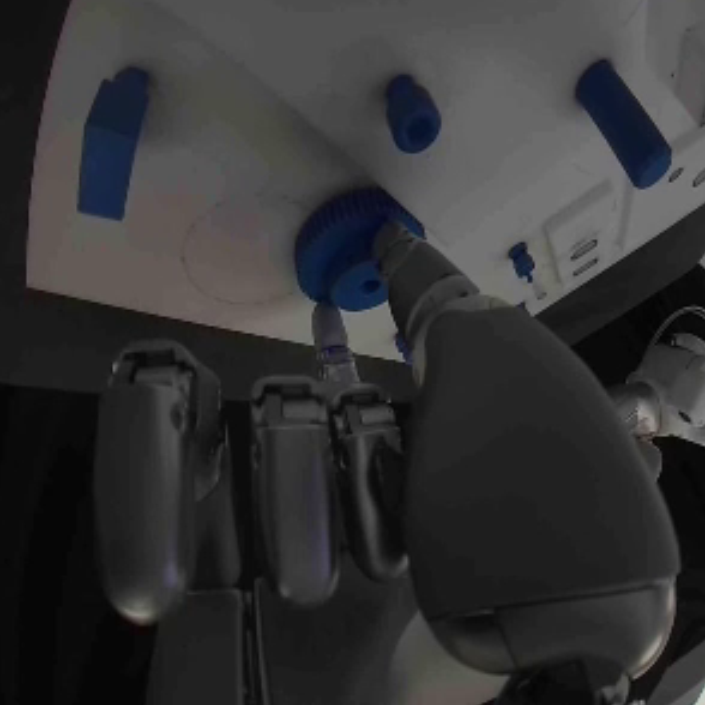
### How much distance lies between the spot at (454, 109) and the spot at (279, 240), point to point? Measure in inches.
about 3.2 inches

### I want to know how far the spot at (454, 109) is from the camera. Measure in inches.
about 3.4 inches

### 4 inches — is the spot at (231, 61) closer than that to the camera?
yes

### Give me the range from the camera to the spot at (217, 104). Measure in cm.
about 7.9 centimeters

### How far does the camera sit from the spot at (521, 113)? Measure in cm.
about 9.1 centimeters

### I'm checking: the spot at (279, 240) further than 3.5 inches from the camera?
yes

